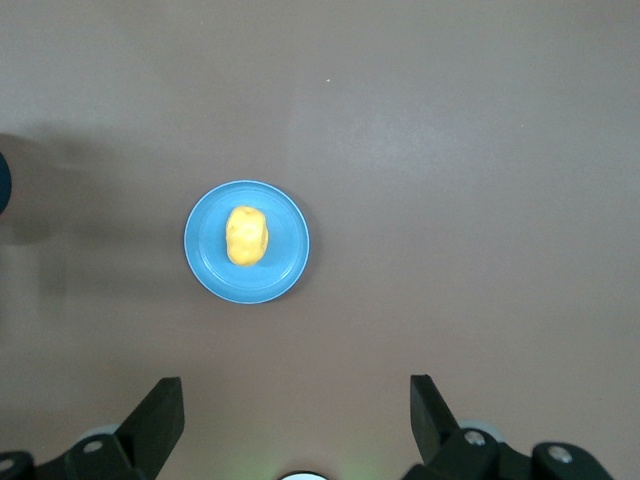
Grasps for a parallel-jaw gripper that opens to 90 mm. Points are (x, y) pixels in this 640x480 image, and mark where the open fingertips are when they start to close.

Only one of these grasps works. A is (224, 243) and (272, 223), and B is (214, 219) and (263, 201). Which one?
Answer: A

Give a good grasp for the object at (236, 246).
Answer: [[222, 235], [274, 233]]

